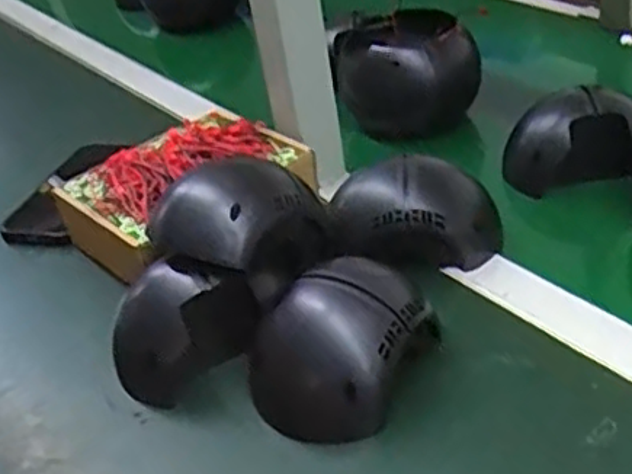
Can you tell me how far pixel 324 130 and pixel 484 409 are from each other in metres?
0.29

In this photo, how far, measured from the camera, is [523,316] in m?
0.54

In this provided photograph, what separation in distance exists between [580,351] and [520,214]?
228 millimetres

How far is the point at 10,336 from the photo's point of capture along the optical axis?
0.60 metres

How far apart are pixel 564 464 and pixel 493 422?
46mm

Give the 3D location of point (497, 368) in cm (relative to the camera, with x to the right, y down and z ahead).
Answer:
(11.2, 8.1, 50.0)

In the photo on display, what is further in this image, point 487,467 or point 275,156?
point 275,156

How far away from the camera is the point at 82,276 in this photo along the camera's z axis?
63.0 cm

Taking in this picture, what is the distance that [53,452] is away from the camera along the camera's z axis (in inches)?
19.88

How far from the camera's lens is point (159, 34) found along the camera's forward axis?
3.724 feet

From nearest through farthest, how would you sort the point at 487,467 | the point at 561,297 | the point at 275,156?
the point at 487,467, the point at 561,297, the point at 275,156

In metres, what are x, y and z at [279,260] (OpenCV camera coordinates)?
(-0.023, 0.015, 0.532)

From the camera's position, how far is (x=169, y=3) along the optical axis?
1105 mm

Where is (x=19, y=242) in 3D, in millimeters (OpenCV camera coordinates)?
(-243, 4, 691)

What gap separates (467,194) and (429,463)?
209 mm

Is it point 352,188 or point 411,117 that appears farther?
point 411,117

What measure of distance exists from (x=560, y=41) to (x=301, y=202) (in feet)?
1.85

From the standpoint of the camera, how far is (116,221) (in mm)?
600

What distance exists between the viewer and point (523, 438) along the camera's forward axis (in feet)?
1.49

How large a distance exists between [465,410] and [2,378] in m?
0.31

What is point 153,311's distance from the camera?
0.52 m

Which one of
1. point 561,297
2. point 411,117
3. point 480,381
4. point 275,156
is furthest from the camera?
point 411,117

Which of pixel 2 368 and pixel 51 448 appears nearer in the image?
pixel 51 448
